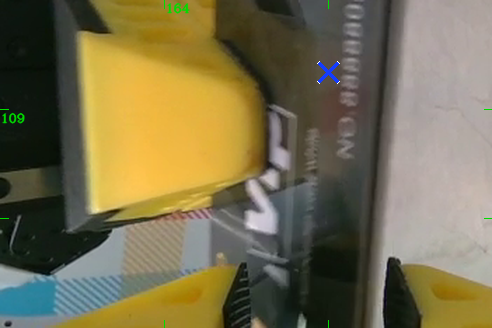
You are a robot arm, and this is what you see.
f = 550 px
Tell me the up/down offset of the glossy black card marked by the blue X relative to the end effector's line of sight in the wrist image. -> up by 1.4 in
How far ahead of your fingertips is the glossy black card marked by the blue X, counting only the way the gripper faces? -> 0.4 in
